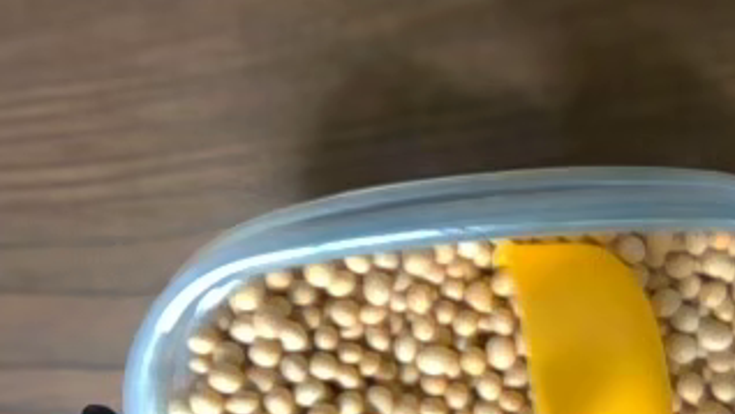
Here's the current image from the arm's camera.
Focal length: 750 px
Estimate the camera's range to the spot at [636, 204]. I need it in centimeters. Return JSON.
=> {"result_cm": 14.2}
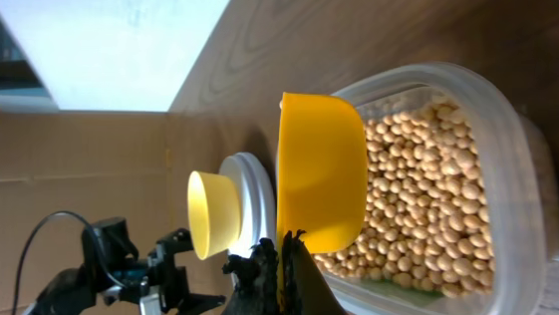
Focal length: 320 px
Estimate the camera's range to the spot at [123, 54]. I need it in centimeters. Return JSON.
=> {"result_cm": 70.2}
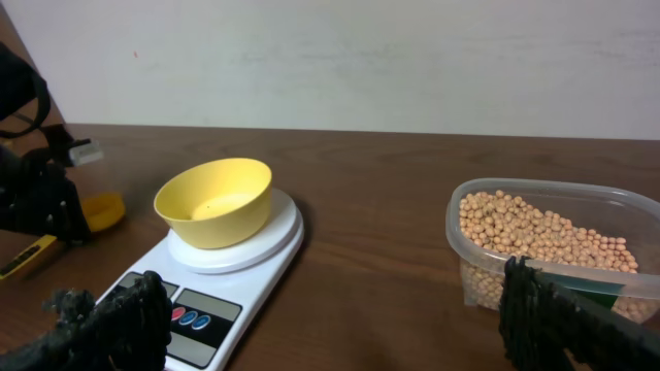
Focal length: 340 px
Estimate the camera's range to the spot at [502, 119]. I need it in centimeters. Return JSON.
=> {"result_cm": 53.7}
